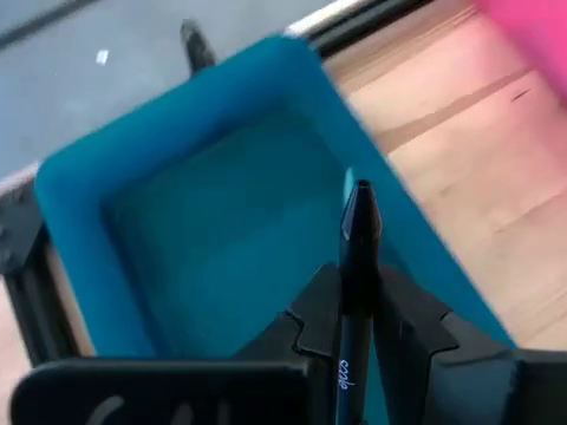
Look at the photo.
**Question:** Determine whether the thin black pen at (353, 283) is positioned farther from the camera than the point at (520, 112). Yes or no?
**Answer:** no

